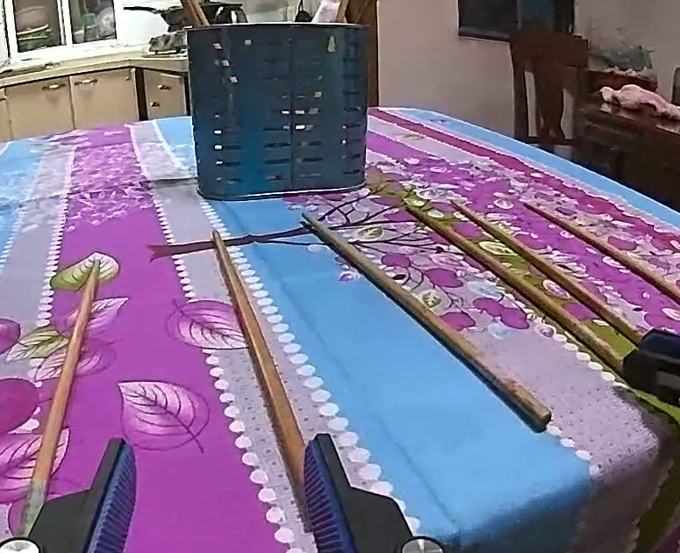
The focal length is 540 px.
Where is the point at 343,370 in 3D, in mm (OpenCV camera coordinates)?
(2, 40, 228)

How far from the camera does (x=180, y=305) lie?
270 mm

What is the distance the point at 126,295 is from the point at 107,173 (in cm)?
27.9

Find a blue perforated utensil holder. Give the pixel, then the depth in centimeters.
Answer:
(278, 111), 40.8 centimeters

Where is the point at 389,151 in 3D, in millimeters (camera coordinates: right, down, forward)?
(60, -142, 611)

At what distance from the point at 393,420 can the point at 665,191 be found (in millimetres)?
1200

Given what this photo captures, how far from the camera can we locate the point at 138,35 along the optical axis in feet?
10.421

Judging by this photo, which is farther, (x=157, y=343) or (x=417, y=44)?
(x=417, y=44)

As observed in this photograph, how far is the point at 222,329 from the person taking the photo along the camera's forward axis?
253 millimetres

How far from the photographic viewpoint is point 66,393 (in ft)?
0.636

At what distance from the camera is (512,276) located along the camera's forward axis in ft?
1.032

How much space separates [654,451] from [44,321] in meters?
0.295

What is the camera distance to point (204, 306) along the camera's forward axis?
0.269m

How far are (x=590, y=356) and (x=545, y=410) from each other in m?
0.066

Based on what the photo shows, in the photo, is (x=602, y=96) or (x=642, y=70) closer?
(x=602, y=96)

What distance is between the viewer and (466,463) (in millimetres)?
182

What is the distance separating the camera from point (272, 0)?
2272 mm

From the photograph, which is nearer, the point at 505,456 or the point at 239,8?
the point at 505,456
